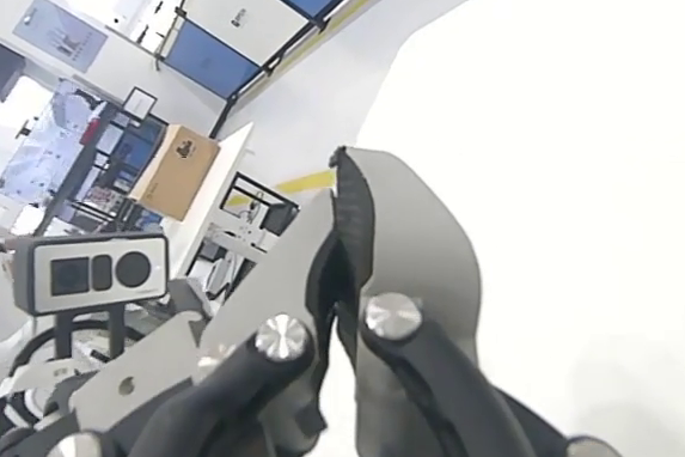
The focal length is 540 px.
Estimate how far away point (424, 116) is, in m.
0.561
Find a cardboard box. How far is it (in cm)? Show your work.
Pixel: (172, 178)
Edges: (155, 210), (194, 132)
Size in the image = √((194 - 155)² + (210 - 132)²) = 87 px
Real size ≈ 27.4 cm
Distance = focal length · real size / size in the image = 540 · 27.4 / 87 = 170.1 cm
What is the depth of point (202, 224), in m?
1.439
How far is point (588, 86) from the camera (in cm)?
37.4
